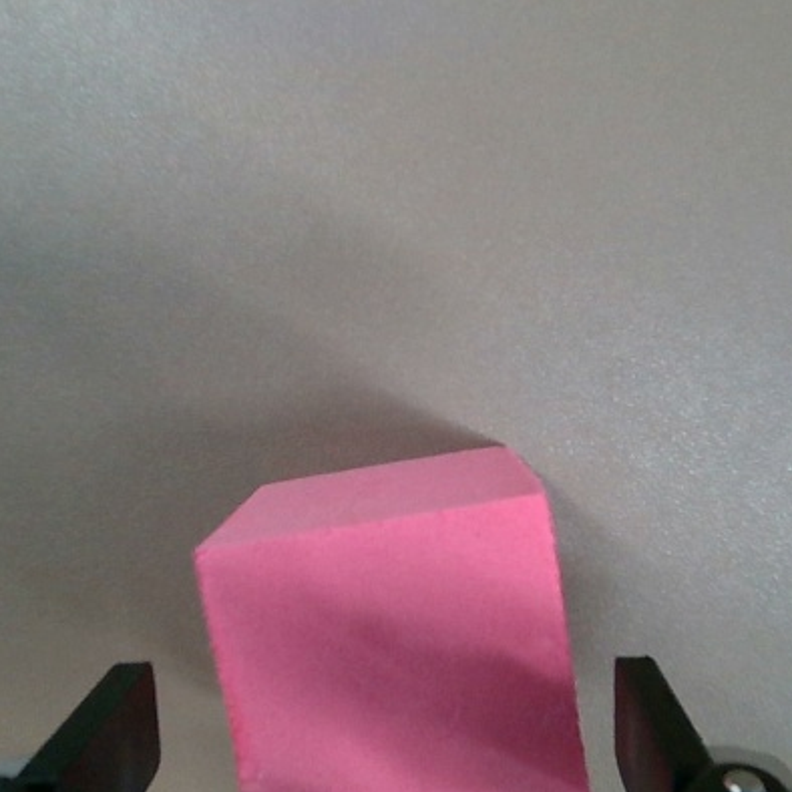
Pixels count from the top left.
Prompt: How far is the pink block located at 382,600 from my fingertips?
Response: 0.04 m

